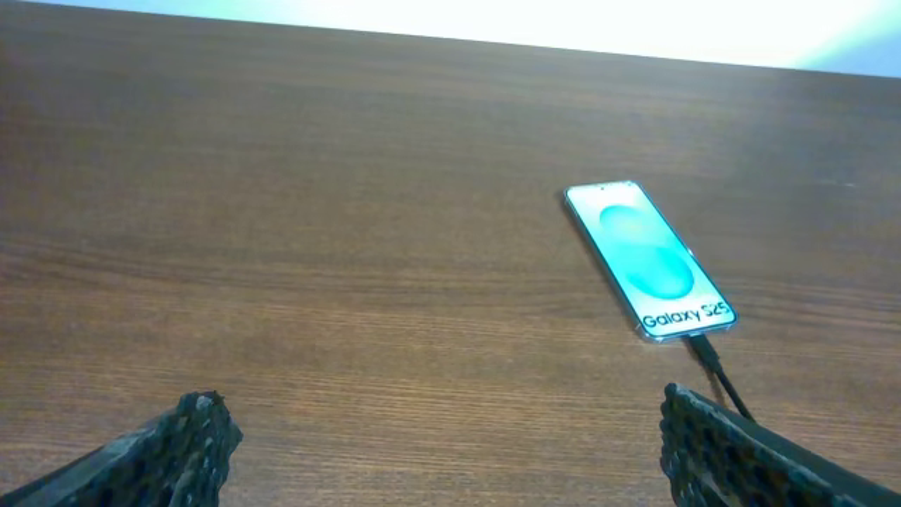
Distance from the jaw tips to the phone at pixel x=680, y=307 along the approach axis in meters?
Around 0.190 m to go.
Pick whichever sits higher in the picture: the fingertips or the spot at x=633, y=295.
The spot at x=633, y=295 is higher in the picture.
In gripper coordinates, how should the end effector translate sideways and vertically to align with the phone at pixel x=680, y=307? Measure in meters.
It's 0.155 m to the right and 0.096 m down in the gripper's frame.
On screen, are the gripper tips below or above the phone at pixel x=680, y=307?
In the image, the gripper tips are below the phone at pixel x=680, y=307.
